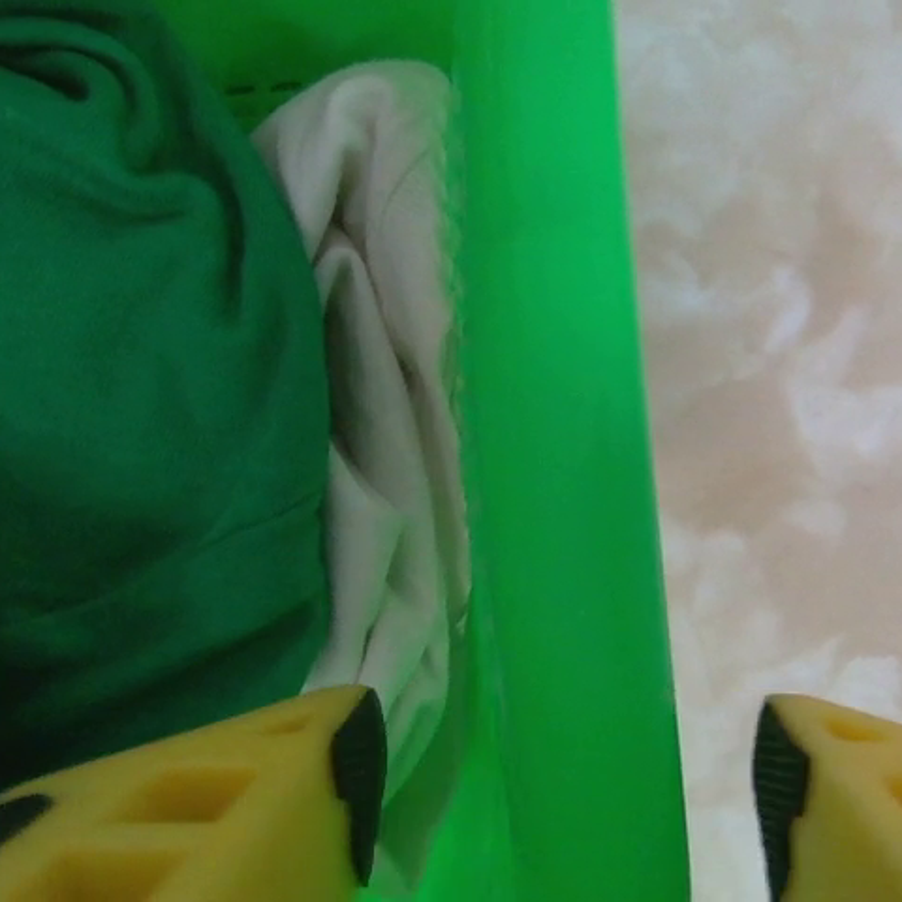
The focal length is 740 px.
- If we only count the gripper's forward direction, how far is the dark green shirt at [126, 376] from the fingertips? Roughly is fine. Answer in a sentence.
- The gripper's remaining advance to be level with the dark green shirt at [126, 376] is 0.03 metres.
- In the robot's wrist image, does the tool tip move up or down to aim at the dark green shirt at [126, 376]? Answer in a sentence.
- To aim directly at the dark green shirt at [126, 376], the end effector must shift, in its own camera frame, up.
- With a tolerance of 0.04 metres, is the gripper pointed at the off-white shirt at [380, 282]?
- no
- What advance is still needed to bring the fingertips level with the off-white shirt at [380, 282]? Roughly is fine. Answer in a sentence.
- Ignoring sideways offset, the off-white shirt at [380, 282] is ahead of the fingertips along the gripper's axis by 0.06 metres.
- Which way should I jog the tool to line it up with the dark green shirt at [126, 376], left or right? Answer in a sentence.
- In the photo, the dark green shirt at [126, 376] is found to the left of the gripper.
